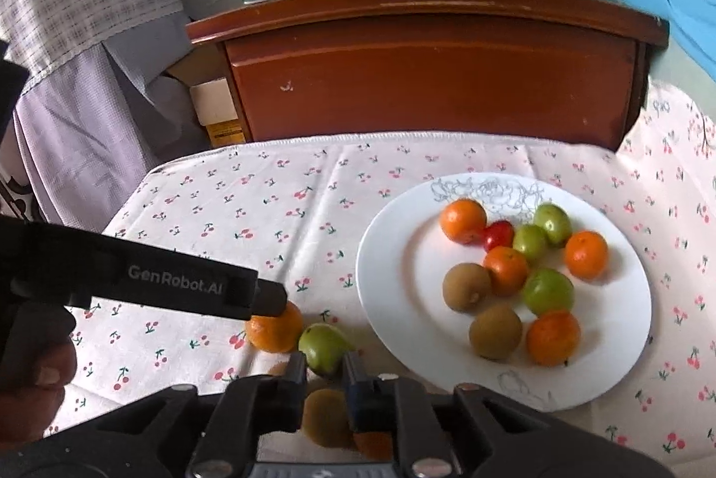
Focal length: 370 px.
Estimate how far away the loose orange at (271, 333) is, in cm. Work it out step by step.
Real size ~ 3.5 cm
Opposite edges: (249, 343), (303, 321)
Size in the image = sqrt((303 - 249)**2 + (343 - 321)**2) = 58 px
Distance = focal length * real size / size in the image = 370 * 3.5 / 58 = 22.3 cm
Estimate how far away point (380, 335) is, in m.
0.20
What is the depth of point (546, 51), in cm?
25.6
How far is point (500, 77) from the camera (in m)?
0.29
